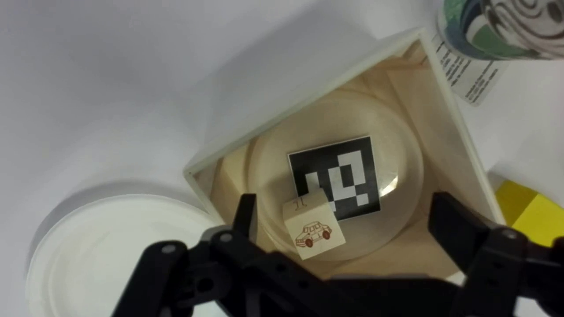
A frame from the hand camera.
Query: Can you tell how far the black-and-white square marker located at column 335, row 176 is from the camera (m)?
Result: It's 0.210 m away.
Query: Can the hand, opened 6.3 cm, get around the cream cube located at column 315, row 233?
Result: Yes
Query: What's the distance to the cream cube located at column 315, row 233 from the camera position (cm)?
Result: It's 20.3 cm away.
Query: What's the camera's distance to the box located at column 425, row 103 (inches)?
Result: Roughly 7.2 in from the viewpoint.
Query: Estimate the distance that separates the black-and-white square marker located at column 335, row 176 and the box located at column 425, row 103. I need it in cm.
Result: That's roughly 6.9 cm.
